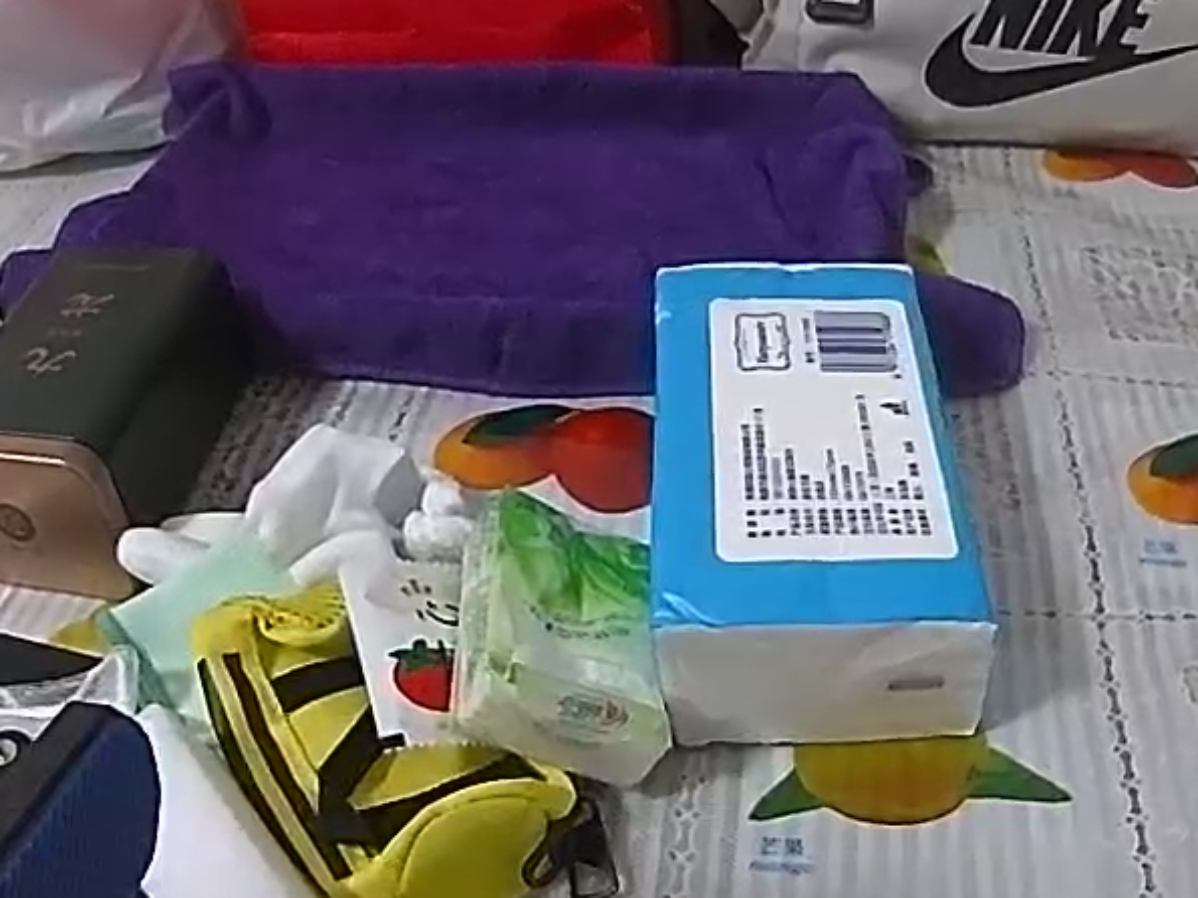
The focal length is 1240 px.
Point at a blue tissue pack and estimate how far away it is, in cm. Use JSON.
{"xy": [822, 605], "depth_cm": 30.6}
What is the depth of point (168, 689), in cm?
32.0
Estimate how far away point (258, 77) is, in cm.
61.5
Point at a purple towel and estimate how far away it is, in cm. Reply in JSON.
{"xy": [409, 222], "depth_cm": 55.5}
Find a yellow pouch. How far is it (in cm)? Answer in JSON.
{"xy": [419, 840], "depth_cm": 27.0}
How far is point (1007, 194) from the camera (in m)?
0.578
